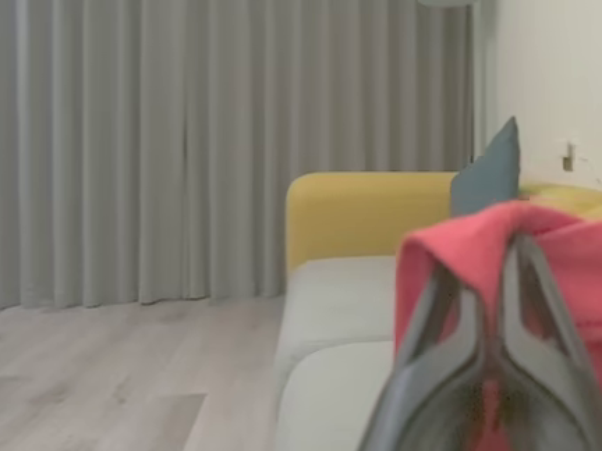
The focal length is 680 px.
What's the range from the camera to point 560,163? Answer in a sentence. The picture puts point 560,163 at a depth of 228cm.
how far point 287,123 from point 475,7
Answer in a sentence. The real-world distance between point 287,123 and point 475,7 is approximately 118cm.
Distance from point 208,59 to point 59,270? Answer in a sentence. Going straight from point 59,270 to point 208,59 covers 126cm.
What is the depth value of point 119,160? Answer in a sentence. Seen from the camera, point 119,160 lies at a depth of 366cm.
